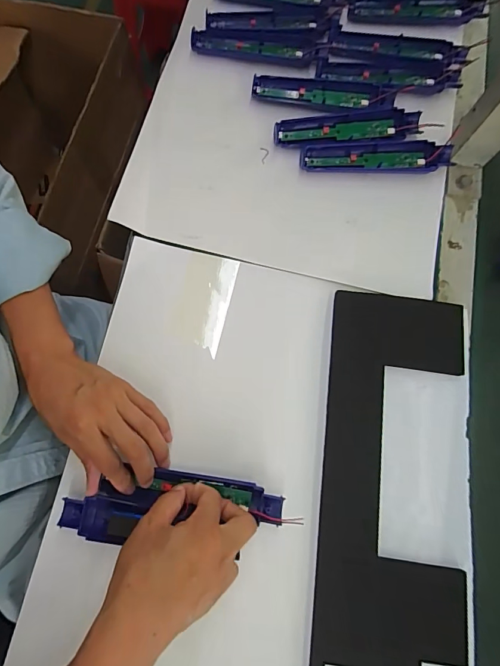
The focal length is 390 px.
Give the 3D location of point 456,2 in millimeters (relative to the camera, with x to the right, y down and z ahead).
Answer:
(270, -443, 540)

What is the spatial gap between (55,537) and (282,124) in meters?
0.54

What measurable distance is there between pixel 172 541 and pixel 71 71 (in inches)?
44.70

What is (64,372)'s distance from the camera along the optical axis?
0.35m

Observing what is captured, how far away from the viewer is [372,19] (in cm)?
52.9

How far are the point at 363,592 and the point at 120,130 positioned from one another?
89.7cm

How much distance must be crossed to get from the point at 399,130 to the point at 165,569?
51.5 cm

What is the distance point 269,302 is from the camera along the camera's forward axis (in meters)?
0.43

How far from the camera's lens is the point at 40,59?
91.4cm

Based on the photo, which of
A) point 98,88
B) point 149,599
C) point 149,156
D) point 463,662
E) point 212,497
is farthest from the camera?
point 98,88

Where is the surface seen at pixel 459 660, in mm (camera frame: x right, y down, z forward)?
(178, 285, 369)

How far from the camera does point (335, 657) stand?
361mm

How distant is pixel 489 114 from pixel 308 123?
0.603ft

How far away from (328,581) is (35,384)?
1.095ft

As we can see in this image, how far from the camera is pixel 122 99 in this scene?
0.79m

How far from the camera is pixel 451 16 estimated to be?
1.764 feet

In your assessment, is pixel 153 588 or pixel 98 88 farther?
pixel 98 88

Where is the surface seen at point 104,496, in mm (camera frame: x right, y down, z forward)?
(-139, 154, 352)

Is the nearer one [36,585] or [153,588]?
[153,588]

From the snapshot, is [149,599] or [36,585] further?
[36,585]

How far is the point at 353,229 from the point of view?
45.9cm

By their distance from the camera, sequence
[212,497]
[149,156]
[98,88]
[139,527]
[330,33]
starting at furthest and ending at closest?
[98,88] → [330,33] → [149,156] → [212,497] → [139,527]

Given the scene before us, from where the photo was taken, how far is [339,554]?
1.281 ft
